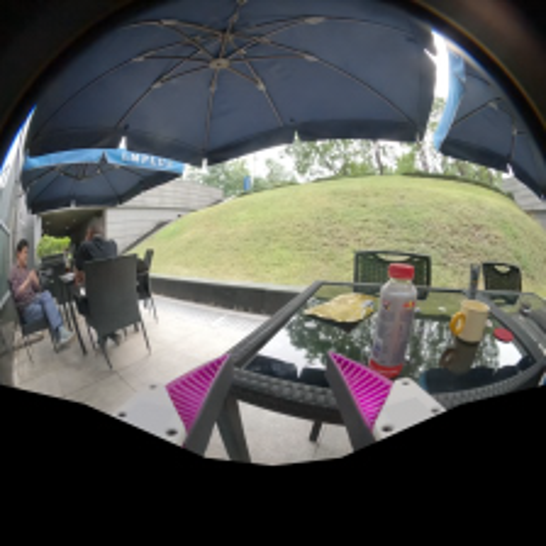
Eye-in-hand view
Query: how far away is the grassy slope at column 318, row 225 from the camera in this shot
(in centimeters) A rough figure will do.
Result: 412 centimeters.
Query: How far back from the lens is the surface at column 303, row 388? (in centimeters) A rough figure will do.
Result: 26 centimeters.
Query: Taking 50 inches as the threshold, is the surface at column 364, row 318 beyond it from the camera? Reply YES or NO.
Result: NO.
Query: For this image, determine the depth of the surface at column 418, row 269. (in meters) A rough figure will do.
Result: 1.01 meters.
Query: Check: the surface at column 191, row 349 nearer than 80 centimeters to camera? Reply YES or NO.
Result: NO.
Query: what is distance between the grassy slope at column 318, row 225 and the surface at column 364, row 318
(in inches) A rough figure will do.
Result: 149 inches.
